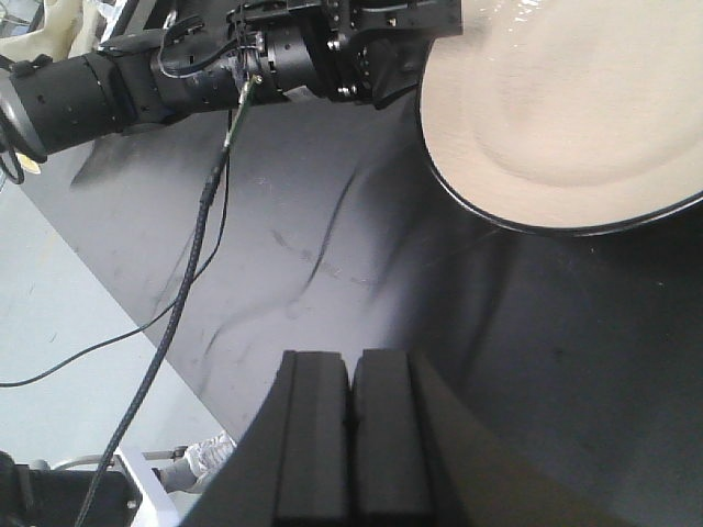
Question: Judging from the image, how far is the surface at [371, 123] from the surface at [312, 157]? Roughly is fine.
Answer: About 3 inches, straight-line.

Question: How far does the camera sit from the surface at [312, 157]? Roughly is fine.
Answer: Roughly 20 inches from the viewpoint.

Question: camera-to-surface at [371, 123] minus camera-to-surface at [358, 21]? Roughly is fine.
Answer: 6 inches farther.

